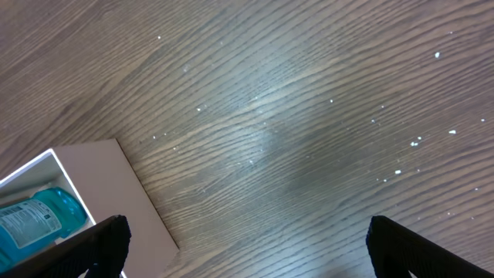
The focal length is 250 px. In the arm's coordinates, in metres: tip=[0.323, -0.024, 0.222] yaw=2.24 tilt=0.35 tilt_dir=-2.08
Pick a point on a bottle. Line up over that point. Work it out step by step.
Bottle: at (42, 219)
Going straight down, the gripper lands at: (270, 146)
Error right in the picture ≈ -0.293 m
Error up in the picture ≈ -0.096 m
Picture right, in the arm's axes = (cos(yaw), sin(yaw)) = (cos(2.24), sin(2.24)) = (-0.620, 0.784)
Picture up, in the arm's axes = (-sin(yaw), cos(yaw)) = (-0.784, -0.620)
Move = error right · picture right + error up · picture up = -0.293 · (-0.620, 0.784) + (-0.096) · (-0.784, -0.620) = (0.257, -0.170) m
Target = tip + move = (0.323, -0.024) + (0.257, -0.170) = (0.580, -0.194) m
Distance to move = √(0.257² + (-0.170)²) = 0.308 m
Already lined up (within 0.02 m)? 0.308 ≥ 0.02, so no
